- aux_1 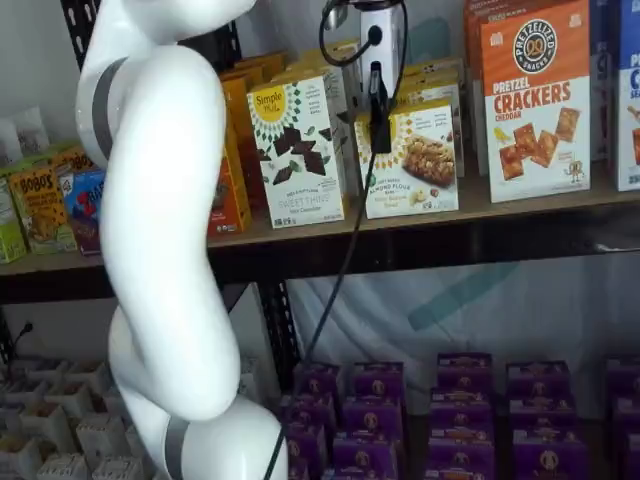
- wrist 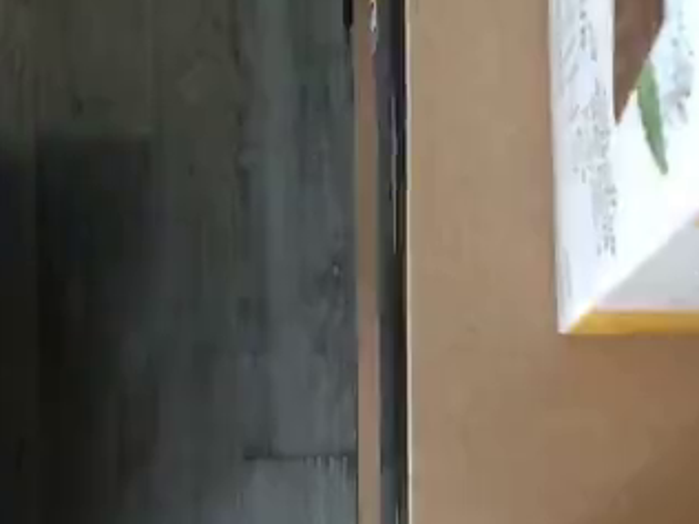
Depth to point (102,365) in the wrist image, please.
97.9 cm
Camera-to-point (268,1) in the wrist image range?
103.7 cm
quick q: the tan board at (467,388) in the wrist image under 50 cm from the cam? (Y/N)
Y
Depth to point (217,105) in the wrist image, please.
102.0 cm
